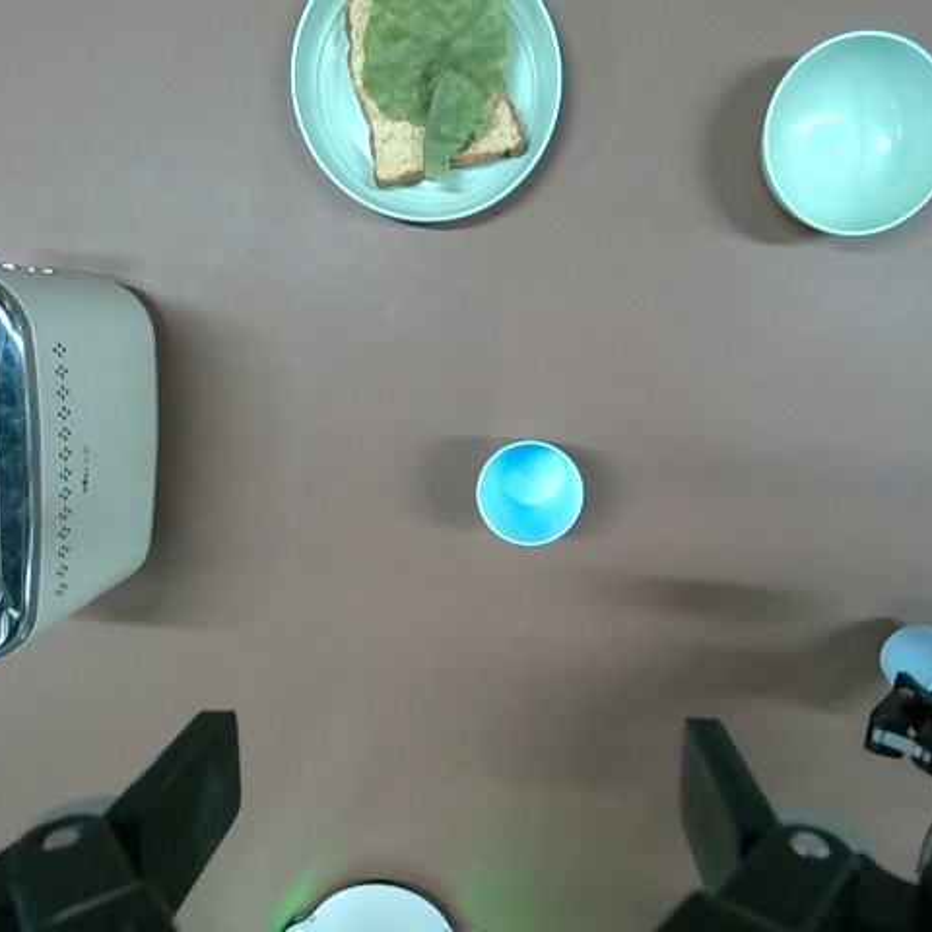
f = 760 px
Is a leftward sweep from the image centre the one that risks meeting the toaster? Yes.
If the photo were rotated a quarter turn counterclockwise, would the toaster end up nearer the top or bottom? Bottom.
